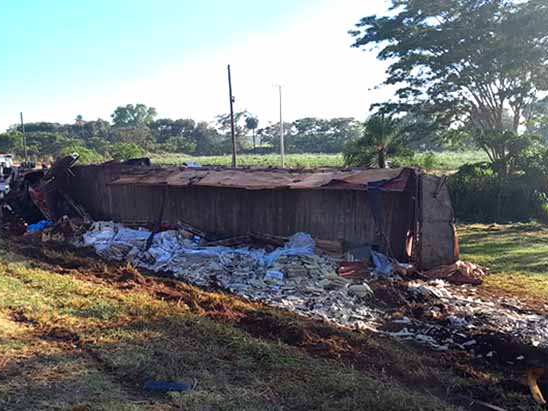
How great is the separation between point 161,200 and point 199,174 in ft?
4.12

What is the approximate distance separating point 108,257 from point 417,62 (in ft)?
58.3

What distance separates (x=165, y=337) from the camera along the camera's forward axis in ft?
18.3

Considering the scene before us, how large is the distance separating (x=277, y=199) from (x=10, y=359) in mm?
7228

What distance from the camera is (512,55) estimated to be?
2049 cm

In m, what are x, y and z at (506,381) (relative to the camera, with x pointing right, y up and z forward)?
(2.25, -1.71, 5.06)

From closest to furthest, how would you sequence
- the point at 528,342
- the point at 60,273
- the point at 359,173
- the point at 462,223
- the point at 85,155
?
1. the point at 528,342
2. the point at 60,273
3. the point at 359,173
4. the point at 462,223
5. the point at 85,155

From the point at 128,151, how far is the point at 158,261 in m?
40.5

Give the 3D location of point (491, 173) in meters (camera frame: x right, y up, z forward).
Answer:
(9.02, 1.33, 21.67)

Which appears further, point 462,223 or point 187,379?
point 462,223

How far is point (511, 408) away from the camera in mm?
4380

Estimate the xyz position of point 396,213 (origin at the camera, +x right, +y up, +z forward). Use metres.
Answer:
(2.33, -0.15, 9.91)

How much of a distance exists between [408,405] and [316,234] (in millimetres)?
6735

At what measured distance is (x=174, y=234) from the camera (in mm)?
12089

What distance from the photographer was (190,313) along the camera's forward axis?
6652 millimetres

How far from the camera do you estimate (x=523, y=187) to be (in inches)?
782

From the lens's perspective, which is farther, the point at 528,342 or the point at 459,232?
the point at 459,232

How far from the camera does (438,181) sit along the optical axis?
32.1ft

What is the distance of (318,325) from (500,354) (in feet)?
6.86

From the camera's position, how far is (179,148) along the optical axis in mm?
68889

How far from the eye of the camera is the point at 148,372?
4.57 metres

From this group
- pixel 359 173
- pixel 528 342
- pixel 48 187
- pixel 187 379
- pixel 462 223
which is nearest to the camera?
pixel 187 379
